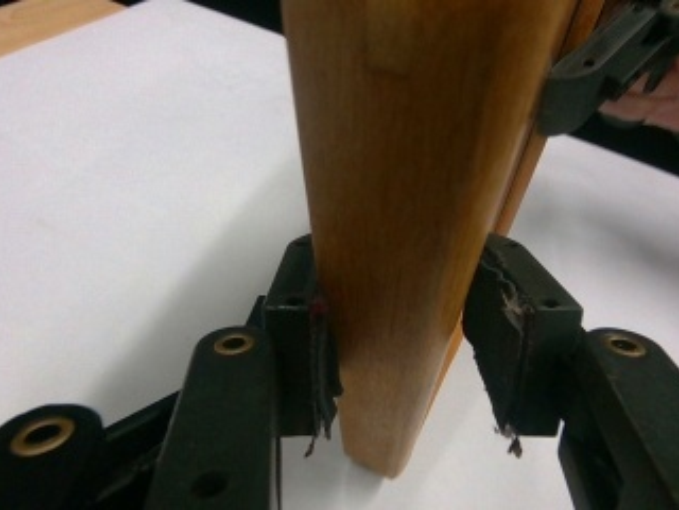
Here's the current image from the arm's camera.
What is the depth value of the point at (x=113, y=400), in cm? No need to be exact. Estimated at 17 cm.
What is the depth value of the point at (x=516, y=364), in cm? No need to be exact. Maybe 7 cm.
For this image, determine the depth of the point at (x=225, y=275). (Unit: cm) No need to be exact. I'd say 22 cm.
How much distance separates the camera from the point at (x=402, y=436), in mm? About 118 mm from the camera.
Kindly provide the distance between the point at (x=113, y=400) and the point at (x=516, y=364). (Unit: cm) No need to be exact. Best guess: 15 cm.
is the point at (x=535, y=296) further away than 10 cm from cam no
